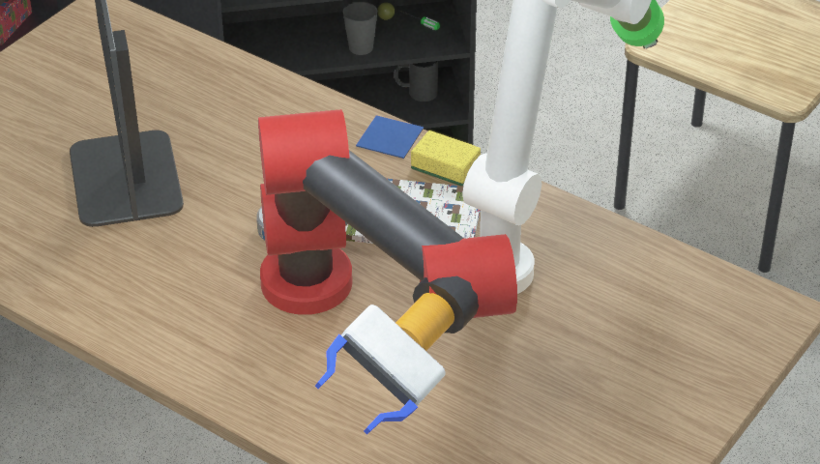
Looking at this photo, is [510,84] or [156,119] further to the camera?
[156,119]

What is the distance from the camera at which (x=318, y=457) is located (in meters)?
2.628

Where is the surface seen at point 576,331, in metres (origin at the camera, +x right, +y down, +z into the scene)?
(0.253, 0.150, 2.816)

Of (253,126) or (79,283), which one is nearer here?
(79,283)

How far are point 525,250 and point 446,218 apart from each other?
159 mm

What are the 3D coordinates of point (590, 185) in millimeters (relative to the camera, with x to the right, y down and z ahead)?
(432, -112, 4443)

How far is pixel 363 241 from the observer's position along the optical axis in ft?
9.728

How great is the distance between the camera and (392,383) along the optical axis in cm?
238.3

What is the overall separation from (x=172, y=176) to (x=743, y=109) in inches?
79.38

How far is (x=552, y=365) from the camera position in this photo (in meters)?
2.761

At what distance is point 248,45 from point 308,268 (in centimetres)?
148.2

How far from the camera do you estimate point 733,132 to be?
4.590 metres

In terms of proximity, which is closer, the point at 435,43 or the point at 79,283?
the point at 79,283

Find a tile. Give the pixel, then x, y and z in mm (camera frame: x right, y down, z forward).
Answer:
(390, 136), at (-34, -162, 3163)

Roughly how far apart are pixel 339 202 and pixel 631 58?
1673 mm

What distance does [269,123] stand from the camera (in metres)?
2.566

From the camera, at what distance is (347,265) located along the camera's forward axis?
2875 millimetres

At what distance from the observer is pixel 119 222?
3000 mm

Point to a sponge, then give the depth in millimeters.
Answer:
[444,158], 3063 millimeters
